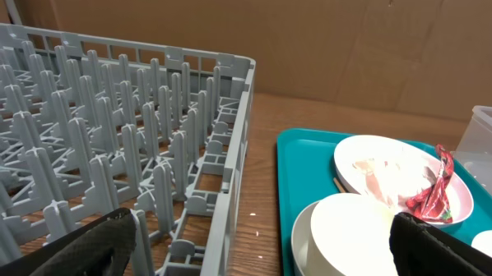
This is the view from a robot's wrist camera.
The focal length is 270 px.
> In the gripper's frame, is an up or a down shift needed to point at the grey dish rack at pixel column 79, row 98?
down
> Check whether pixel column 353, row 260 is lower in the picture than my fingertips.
yes
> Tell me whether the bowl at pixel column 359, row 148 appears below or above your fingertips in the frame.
above
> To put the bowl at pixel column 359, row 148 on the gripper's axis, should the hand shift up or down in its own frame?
down
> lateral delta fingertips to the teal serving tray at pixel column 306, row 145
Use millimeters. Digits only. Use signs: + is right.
71
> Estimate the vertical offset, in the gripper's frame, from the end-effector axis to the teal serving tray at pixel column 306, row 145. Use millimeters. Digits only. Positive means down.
151
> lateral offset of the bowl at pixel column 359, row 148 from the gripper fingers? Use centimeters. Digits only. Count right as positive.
15.3
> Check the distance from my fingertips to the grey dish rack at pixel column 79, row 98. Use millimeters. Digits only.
416
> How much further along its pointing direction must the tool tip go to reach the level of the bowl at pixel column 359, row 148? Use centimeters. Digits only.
30.3
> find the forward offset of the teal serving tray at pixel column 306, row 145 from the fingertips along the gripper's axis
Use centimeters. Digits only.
32.1
